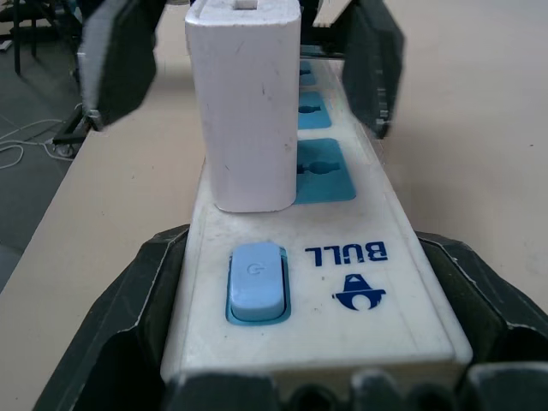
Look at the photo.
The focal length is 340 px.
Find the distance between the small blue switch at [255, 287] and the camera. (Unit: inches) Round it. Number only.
3
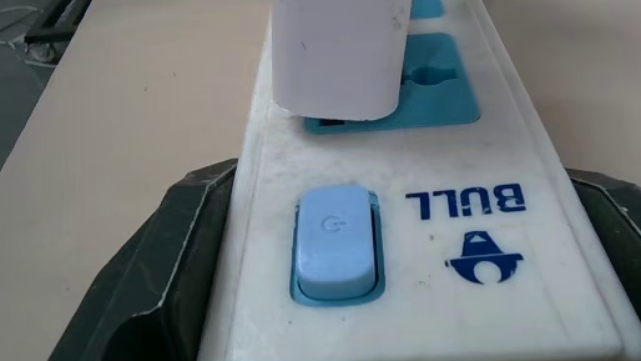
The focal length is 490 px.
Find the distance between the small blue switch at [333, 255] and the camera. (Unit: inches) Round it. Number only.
3
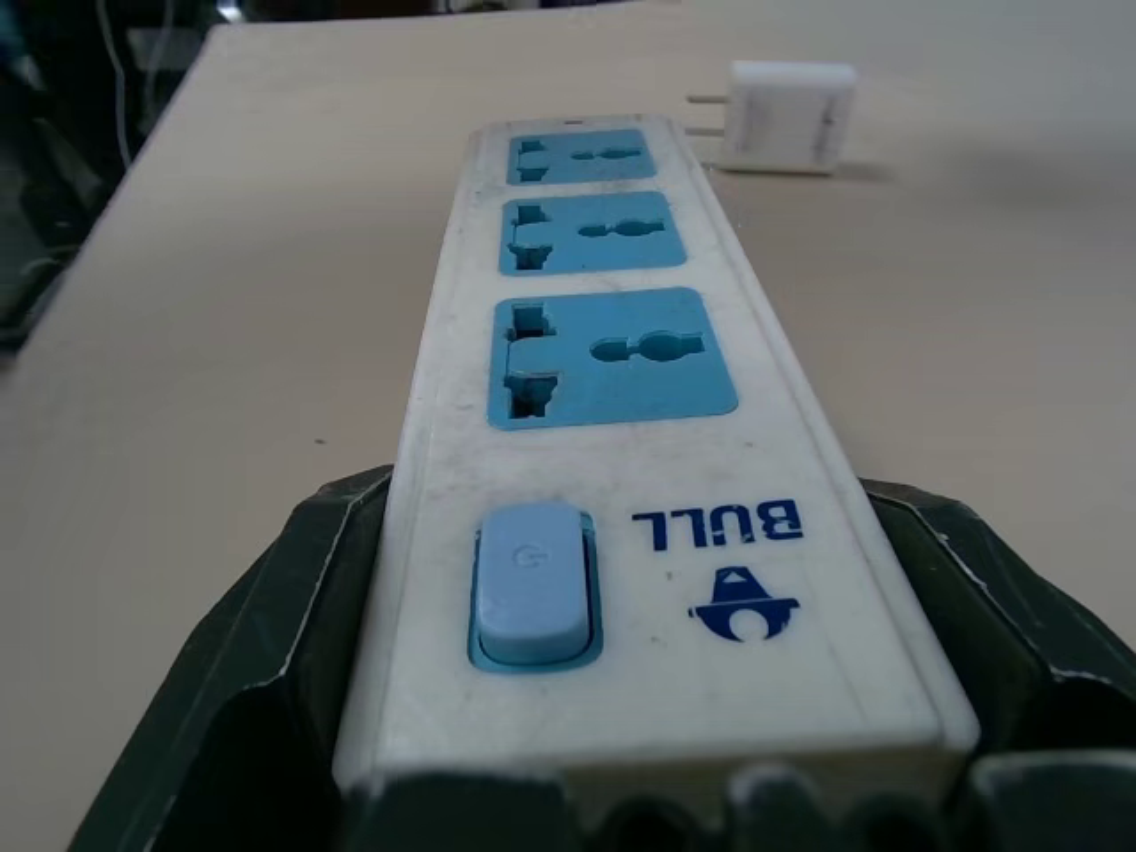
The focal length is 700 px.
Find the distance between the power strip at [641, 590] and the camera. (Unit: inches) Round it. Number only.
3
